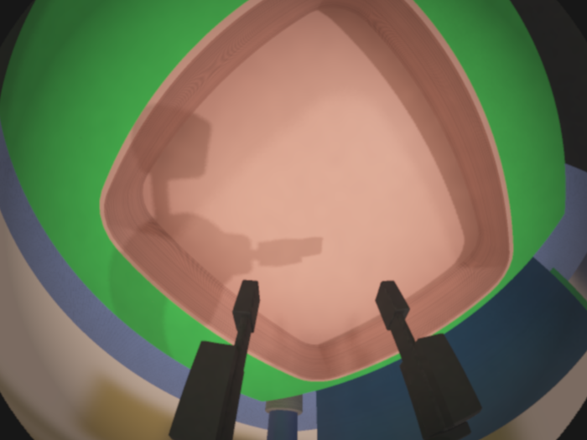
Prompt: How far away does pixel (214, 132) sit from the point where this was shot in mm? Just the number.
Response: 139

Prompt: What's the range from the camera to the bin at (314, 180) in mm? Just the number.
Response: 152

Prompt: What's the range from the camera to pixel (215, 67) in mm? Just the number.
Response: 98

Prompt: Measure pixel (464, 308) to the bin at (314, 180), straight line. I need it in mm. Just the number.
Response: 186

